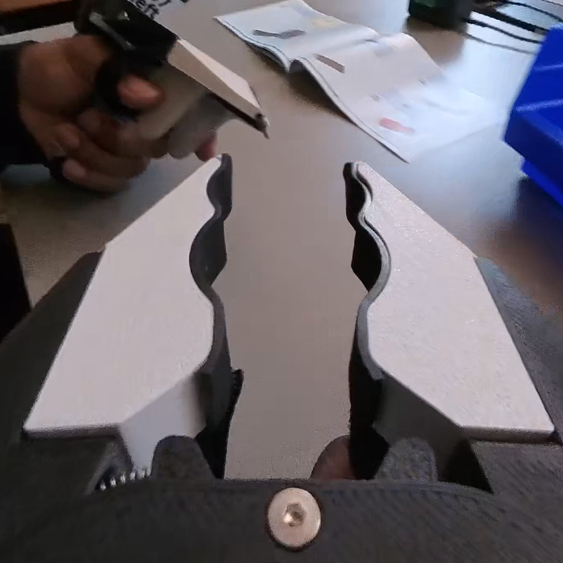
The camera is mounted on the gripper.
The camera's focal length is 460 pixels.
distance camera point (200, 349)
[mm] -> Somewhere near 77 millimeters.
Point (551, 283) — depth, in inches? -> About 10.3 inches from the camera.
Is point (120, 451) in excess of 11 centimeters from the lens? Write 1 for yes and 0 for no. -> 0
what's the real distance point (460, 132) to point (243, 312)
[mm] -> About 246 millimeters, straight-line.
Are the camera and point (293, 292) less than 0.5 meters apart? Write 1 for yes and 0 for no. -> 1
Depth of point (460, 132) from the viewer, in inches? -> It's about 14.3 inches away.
